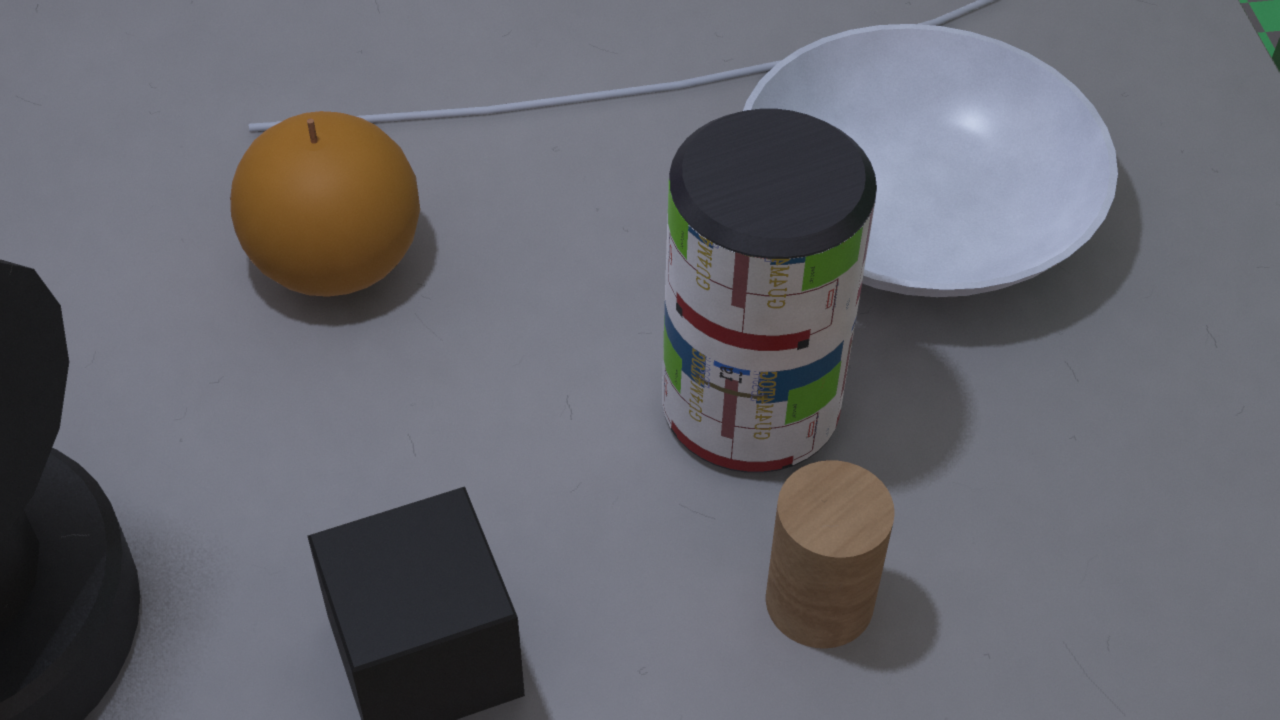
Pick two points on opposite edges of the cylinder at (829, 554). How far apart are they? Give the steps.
True size ≈ 3.5 cm
Edge pixels: (772, 543), (883, 565)
Size in pixels = √((883 - 772)² + (565 - 543)²) = 113 px
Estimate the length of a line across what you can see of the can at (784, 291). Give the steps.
True size ≈ 6.4 cm
Edge pixels: (665, 287), (859, 294)
Size in pixels = √((859 - 665)² + (294 - 287)²) = 194 px
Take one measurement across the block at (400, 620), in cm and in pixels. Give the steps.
True size ≈ 5.3 cm
Edge pixels: (336, 641), (505, 588)
Size in pixels = √((505 - 336)² + (641 - 588)²) = 177 px
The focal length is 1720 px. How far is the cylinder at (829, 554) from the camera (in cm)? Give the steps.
Depth = focal length · true size / size in pixels = 1720 · 3.5 / 113 = 53.3 cm
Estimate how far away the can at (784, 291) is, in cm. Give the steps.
Depth = focal length · true size / size in pixels = 1720 · 6.4 / 194 = 56.7 cm
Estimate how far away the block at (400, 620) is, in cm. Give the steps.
Depth = focal length · true size / size in pixels = 1720 · 5.3 / 177 = 51.5 cm
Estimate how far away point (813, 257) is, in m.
0.529
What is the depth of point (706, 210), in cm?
53.3
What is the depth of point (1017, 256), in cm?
67.4
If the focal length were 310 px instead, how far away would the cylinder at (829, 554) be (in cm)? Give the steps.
Depth = focal length · true size / size in pixels = 310 · 3.5 / 113 = 9.6 cm
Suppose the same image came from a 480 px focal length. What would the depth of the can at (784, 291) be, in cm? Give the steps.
Depth = focal length · true size / size in pixels = 480 · 6.4 / 194 = 15.8 cm
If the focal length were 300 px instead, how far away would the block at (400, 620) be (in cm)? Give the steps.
Depth = focal length · true size / size in pixels = 300 · 5.3 / 177 = 9.0 cm
